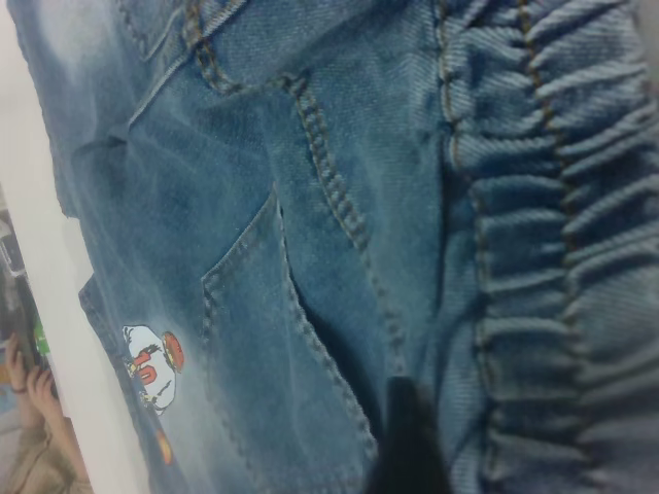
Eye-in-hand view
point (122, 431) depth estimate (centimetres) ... 59
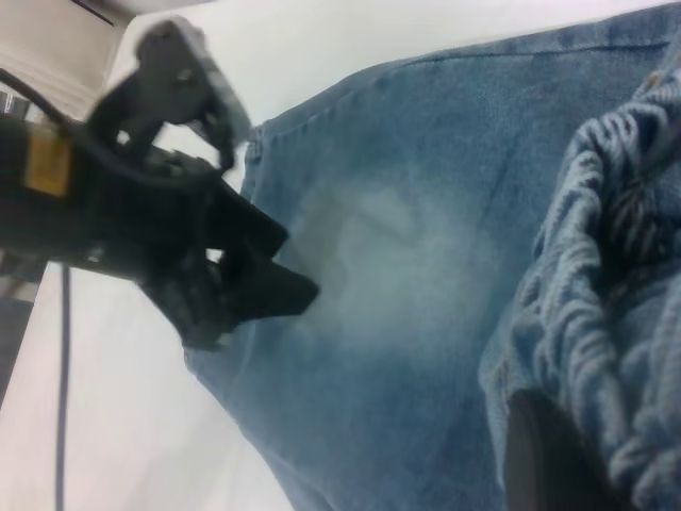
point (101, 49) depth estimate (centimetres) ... 87
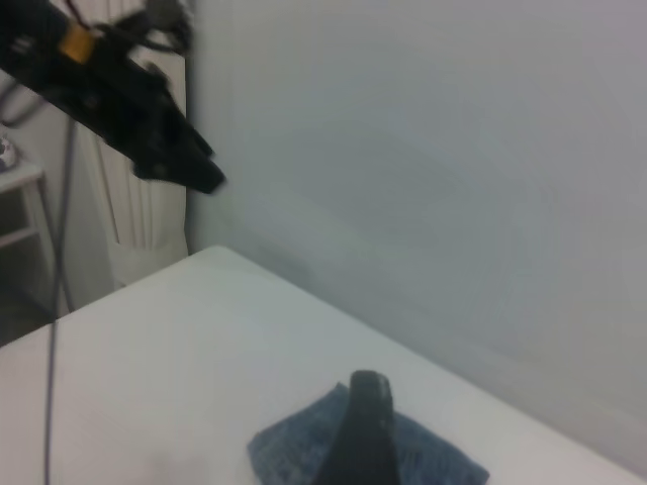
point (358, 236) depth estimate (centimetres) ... 109
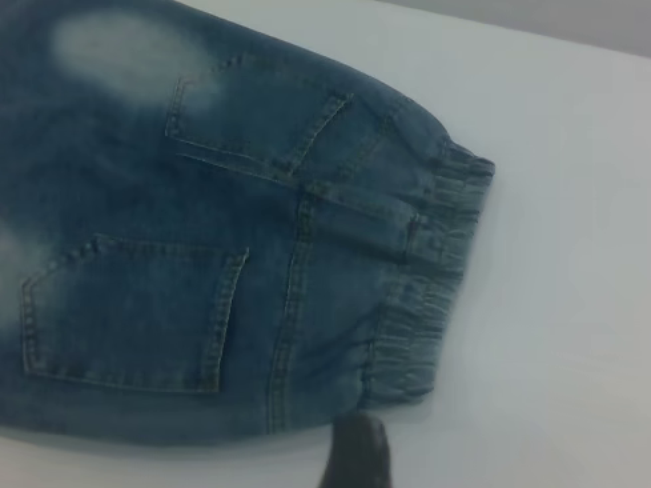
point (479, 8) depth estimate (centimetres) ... 83
